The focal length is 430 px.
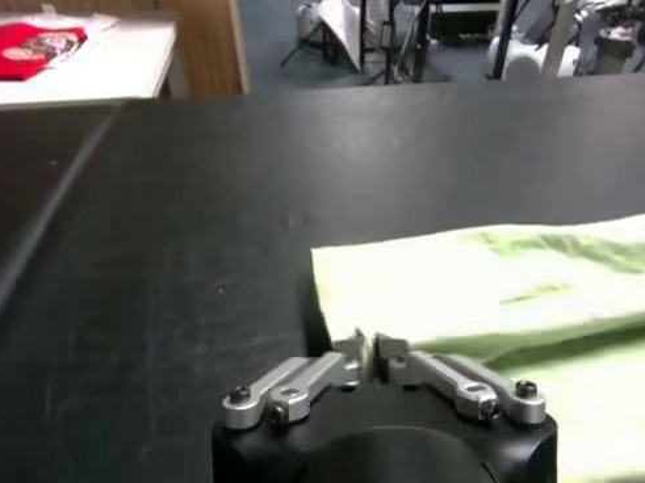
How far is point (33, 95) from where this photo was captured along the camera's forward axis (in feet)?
1.96

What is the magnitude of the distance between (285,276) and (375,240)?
0.08 m

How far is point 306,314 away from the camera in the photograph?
278mm

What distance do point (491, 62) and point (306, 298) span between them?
3.05m

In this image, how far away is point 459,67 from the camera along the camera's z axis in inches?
123.10

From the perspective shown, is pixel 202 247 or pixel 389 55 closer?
pixel 202 247

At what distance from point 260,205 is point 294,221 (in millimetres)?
38

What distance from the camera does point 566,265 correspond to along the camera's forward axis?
0.930ft

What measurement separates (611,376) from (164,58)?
79.4 centimetres

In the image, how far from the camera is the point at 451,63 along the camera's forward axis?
321.0cm

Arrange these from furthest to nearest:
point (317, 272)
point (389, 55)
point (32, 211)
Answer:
1. point (389, 55)
2. point (32, 211)
3. point (317, 272)

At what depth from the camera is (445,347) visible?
245 millimetres

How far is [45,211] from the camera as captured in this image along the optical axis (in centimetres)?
37.7

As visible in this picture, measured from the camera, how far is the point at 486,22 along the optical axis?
365.5cm

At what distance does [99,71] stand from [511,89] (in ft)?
2.00

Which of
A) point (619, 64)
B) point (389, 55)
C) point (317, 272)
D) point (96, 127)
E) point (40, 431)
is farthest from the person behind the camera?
point (619, 64)

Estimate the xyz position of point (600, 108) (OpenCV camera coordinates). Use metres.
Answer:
(0.362, -0.173, 0.533)

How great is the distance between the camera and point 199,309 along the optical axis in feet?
0.93

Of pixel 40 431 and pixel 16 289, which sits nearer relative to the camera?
pixel 40 431

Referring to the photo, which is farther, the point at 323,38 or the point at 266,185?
the point at 323,38

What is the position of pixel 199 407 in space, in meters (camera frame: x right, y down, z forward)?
(-0.064, 0.087, 0.229)

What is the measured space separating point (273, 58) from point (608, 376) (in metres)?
3.48

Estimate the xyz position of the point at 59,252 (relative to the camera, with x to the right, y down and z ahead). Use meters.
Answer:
(-0.195, 0.008, 0.333)
